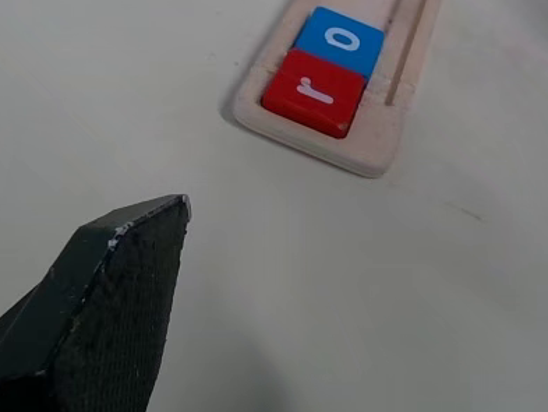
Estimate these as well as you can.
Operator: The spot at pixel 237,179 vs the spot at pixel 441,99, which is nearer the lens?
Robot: the spot at pixel 237,179
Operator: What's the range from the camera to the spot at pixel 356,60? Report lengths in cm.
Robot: about 20.1 cm
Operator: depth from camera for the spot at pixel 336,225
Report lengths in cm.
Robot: about 16.5 cm
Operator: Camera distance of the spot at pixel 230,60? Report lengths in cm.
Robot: about 19.4 cm
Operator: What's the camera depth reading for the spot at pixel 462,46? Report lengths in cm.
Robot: about 22.1 cm
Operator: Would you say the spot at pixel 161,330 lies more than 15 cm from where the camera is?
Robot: no
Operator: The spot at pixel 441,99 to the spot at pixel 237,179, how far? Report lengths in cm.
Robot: about 8.7 cm
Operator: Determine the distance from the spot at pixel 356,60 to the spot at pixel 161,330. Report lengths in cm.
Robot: about 14.1 cm
